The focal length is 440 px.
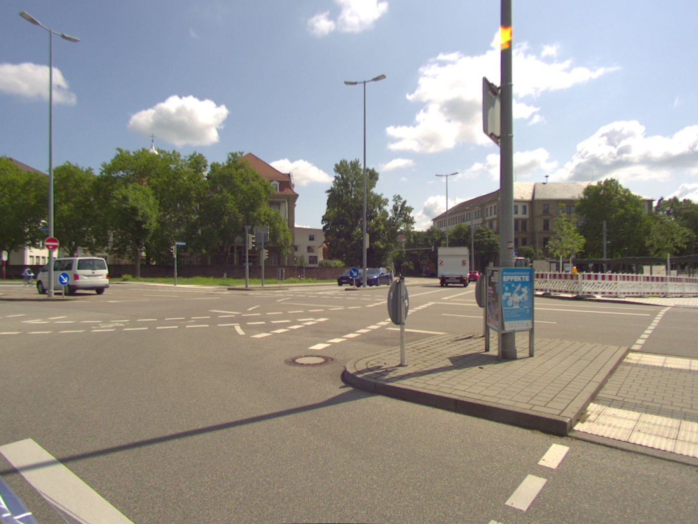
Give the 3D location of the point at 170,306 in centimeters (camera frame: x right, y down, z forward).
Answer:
(-693, 168, 1663)

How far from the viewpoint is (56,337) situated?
30.4 ft

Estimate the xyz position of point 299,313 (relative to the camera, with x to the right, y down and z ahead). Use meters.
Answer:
(-1.61, 1.60, 13.91)

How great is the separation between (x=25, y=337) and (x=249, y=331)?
4883 mm

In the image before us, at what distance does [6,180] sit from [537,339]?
254 ft

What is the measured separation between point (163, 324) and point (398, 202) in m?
71.3

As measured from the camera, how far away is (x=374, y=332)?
986cm

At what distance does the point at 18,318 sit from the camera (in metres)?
13.3

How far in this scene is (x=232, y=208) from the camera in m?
59.3

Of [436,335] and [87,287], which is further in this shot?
[87,287]

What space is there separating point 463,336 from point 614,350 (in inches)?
96.1

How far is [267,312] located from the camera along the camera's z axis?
46.7 feet

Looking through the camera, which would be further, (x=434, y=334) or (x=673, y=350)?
(x=434, y=334)

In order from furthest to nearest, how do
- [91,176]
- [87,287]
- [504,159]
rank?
[91,176]
[87,287]
[504,159]

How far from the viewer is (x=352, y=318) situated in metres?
12.4

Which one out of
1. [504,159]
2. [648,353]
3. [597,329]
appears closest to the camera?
[504,159]

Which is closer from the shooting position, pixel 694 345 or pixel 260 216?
pixel 694 345

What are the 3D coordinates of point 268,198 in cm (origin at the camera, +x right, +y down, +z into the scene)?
(-1254, -957, 6759)

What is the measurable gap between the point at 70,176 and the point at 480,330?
65.5 metres

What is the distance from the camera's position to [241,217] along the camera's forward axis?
6386 cm

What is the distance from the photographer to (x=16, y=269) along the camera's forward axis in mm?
64004

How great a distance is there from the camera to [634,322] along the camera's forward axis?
11.0m

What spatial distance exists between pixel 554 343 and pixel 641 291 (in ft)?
55.9
